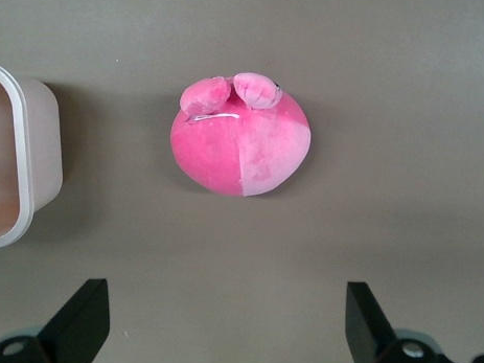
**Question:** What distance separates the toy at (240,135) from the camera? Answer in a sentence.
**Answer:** Measured from the camera, the toy at (240,135) is 19.0 in away.

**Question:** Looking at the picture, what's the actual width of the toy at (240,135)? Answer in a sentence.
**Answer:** From the image, the width of the toy at (240,135) is estimated at 7.3 in.

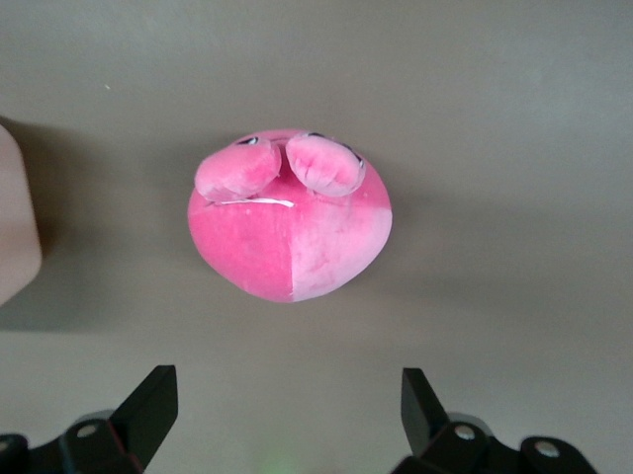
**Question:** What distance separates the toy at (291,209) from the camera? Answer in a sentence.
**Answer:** Measured from the camera, the toy at (291,209) is 11.1 in away.

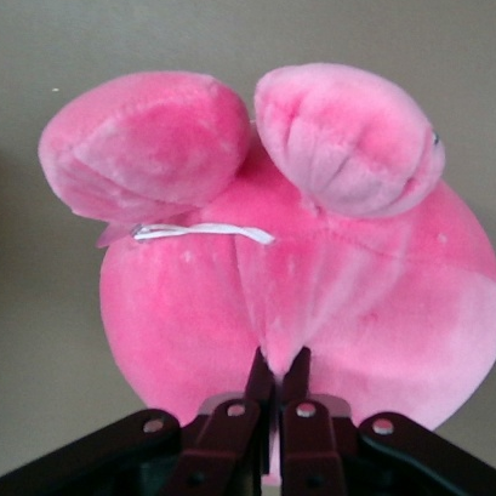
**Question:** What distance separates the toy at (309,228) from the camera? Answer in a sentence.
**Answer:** Measured from the camera, the toy at (309,228) is 6.2 in away.

